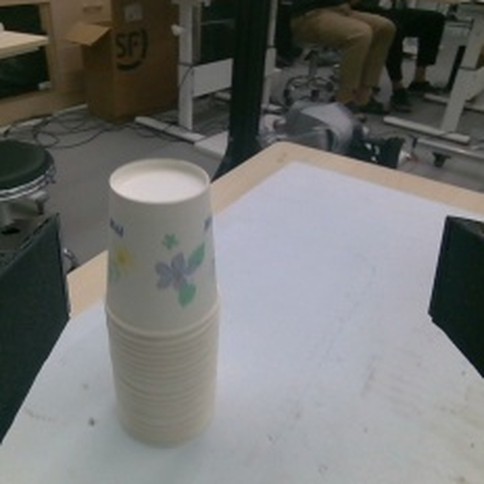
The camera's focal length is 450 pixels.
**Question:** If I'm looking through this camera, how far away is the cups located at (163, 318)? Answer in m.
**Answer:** 0.250 meters

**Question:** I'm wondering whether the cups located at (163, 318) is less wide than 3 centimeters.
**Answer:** no

